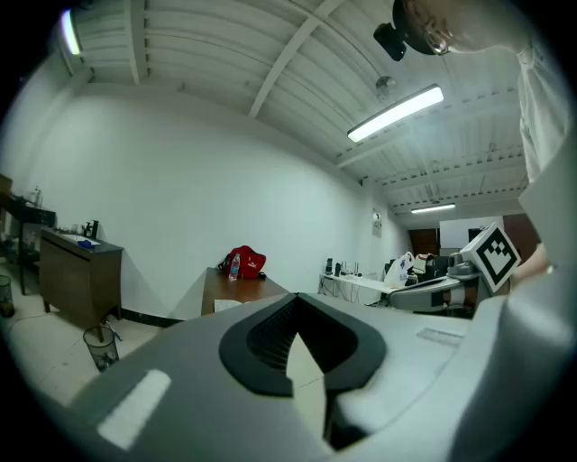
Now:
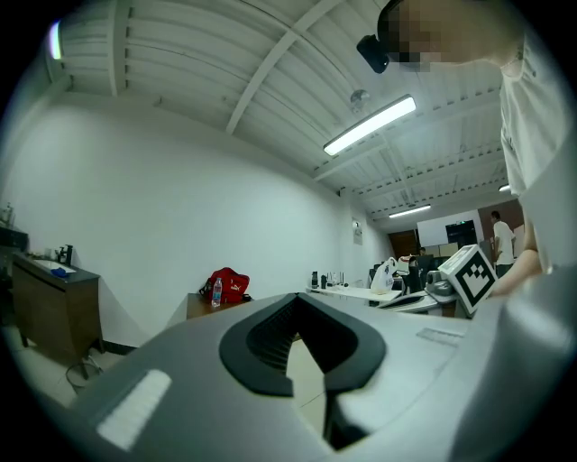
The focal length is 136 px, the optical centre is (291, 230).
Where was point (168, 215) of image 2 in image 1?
[192, 194]
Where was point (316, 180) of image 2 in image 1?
[339, 167]
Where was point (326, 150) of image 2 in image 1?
[350, 136]
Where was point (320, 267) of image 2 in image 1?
[336, 255]
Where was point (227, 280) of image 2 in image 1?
[245, 257]
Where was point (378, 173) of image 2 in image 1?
[403, 165]
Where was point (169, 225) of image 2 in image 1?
[194, 203]
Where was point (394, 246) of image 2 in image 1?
[413, 244]
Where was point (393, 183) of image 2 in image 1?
[418, 177]
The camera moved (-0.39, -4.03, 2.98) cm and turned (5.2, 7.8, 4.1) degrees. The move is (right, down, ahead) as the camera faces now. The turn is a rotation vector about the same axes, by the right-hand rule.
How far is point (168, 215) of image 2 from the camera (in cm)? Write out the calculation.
Same point in image 1: (192, 194)
Lens distortion: too large to triangulate
Estimated depth ≈ 100.1 cm
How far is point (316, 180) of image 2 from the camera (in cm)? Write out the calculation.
Same point in image 1: (339, 167)
Lens distortion: small
Without the rotation = (339, 167) rotated by (-5.2, -7.8, -4.1) degrees = (314, 181)
Parallax in x = 314 − 316 = -2 px, too small to triangulate
Estimated depth ≈ 247.6 cm
